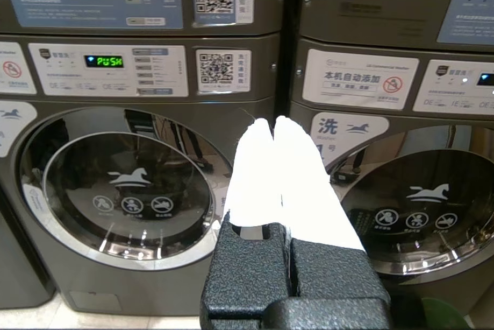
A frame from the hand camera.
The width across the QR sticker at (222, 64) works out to 0.097 m.
